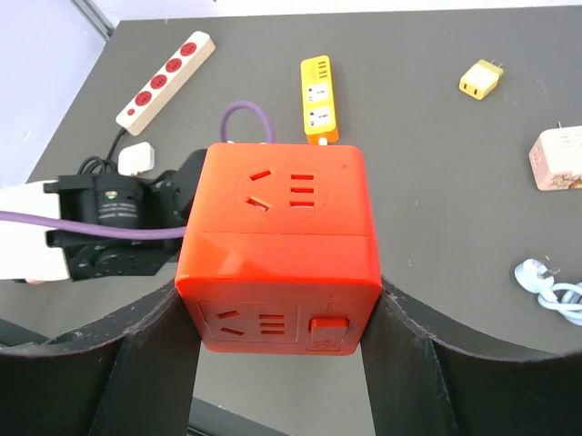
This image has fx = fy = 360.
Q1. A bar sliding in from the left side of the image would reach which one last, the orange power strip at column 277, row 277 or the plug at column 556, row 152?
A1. the plug

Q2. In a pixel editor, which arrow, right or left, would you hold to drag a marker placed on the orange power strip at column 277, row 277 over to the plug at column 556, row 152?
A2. right

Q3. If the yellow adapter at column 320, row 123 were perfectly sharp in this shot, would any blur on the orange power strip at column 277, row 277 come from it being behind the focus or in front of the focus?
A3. in front of the focus

